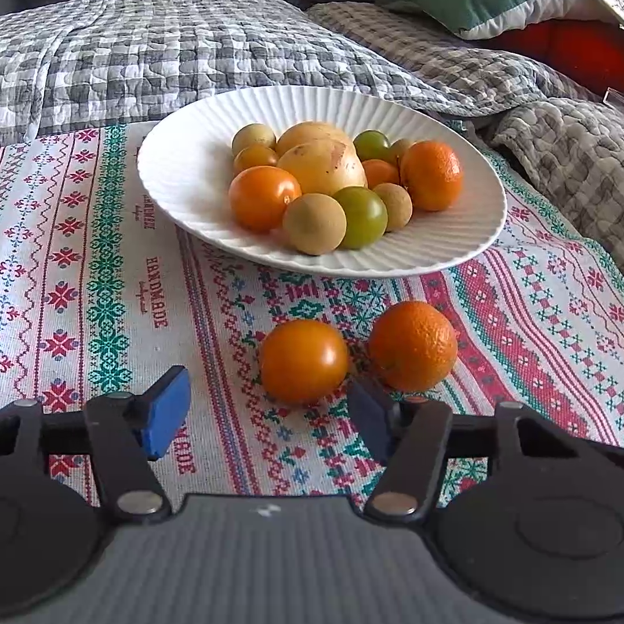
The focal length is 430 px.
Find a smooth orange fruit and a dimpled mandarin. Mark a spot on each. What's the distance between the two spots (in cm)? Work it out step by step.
Smooth orange fruit: pixel (303, 361), depth: about 15.8 cm
Dimpled mandarin: pixel (413, 345), depth: about 15.8 cm
Gap across the image: about 4.3 cm
Depth gap = 15.8 - 15.8 = 0.0 cm
Straight-line distance = sqrt(gap across the image^2 + depth gap^2) = sqrt(4.3^2 + 0.0^2) = 4.3 cm
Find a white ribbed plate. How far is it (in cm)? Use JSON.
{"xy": [188, 170], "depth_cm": 24.0}
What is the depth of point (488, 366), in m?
0.18
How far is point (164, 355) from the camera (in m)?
0.18
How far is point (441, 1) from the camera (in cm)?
44.1
